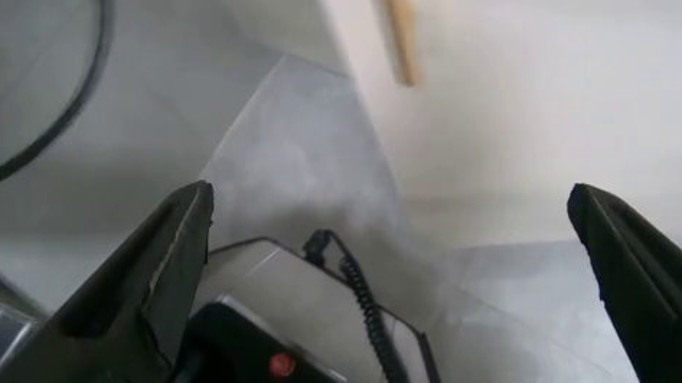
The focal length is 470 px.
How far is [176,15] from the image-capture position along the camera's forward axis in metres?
0.732

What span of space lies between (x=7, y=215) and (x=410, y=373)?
2.023 ft

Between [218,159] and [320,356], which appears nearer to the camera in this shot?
[320,356]

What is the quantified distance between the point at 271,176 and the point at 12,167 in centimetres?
41.4

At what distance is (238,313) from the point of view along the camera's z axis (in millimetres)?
690

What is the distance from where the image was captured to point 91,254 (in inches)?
33.95

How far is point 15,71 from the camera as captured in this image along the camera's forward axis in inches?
23.91

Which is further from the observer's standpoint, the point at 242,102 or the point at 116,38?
the point at 242,102

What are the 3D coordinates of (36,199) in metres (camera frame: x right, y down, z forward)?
(-0.453, 0.013, 0.721)

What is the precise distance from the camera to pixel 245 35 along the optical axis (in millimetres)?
852

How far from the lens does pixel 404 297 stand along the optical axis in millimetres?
755

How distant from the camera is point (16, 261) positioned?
75.3 cm

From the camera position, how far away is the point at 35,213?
0.733m

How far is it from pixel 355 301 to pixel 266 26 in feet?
1.660

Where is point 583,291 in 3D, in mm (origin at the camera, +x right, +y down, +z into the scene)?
(353, 146, 662)

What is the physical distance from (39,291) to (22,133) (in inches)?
12.24

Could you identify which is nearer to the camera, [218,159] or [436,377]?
[436,377]
